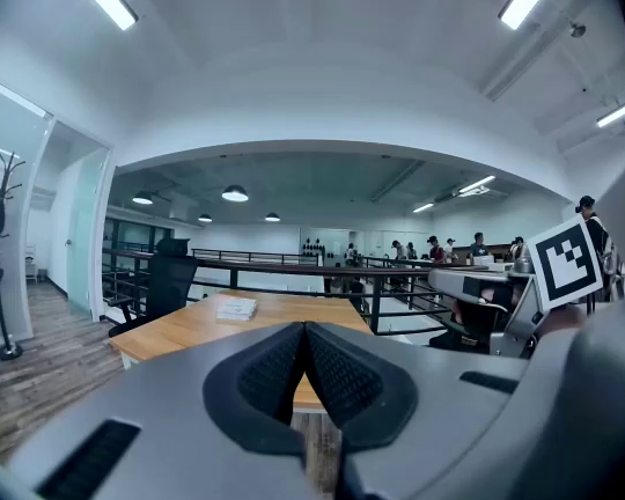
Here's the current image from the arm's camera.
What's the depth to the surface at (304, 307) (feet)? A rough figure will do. 4 ft.
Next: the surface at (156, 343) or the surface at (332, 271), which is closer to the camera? The surface at (156, 343).
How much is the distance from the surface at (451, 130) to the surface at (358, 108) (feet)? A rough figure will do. 4 ft.
